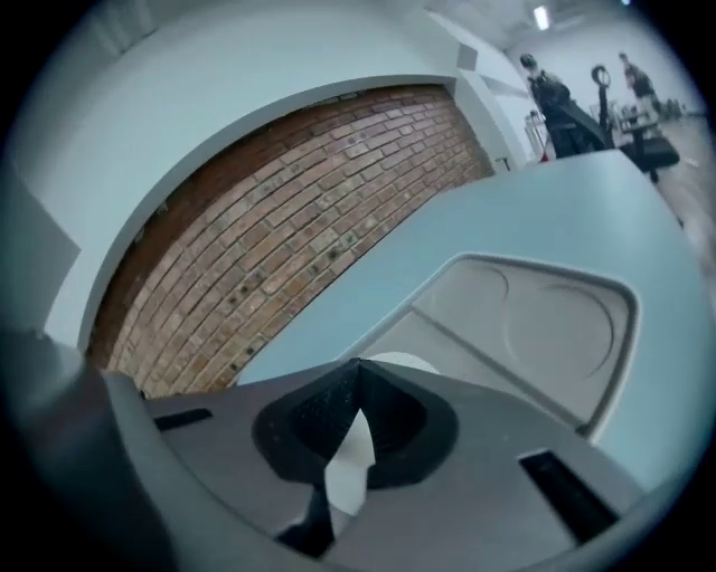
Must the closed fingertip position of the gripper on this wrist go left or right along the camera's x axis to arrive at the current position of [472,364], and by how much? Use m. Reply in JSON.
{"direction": "right", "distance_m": 0.101}

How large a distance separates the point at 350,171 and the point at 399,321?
2.300 feet

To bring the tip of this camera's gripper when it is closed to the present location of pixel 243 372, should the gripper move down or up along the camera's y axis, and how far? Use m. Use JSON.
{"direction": "down", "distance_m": 0.293}

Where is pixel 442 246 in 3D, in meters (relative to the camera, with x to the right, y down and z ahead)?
(0.184, -0.082, 0.351)

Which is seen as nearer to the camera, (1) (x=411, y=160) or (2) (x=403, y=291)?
(2) (x=403, y=291)

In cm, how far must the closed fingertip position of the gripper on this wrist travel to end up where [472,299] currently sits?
14.8

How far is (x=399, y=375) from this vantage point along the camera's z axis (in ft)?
0.27

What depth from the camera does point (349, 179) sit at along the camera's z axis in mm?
664

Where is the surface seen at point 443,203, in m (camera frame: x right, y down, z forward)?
(0.333, -0.315, 0.597)

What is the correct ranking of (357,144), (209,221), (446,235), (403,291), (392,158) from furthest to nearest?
(392,158) → (357,144) → (209,221) → (446,235) → (403,291)

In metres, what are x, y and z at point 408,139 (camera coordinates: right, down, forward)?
(0.269, -0.791, 0.743)

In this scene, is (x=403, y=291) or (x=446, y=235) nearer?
(x=403, y=291)

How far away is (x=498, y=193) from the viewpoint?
1.199ft

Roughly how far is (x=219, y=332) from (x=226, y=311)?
3.82 inches

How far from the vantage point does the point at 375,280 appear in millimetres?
437

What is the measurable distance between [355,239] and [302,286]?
292 millimetres

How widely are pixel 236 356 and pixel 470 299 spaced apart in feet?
2.64

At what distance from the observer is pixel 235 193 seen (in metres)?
0.51

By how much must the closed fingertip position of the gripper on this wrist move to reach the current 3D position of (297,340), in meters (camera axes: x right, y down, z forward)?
(-0.173, 0.112, 0.348)

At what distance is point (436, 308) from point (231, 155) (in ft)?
2.80

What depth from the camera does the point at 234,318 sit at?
22.19 inches

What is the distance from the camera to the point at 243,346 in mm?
583

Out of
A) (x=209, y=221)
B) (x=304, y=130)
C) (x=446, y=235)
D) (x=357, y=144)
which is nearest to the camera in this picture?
(x=446, y=235)

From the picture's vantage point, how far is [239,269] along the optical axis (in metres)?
0.56

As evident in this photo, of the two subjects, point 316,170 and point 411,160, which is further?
point 411,160

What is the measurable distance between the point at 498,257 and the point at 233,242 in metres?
0.75

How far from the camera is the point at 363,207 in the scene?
700 mm
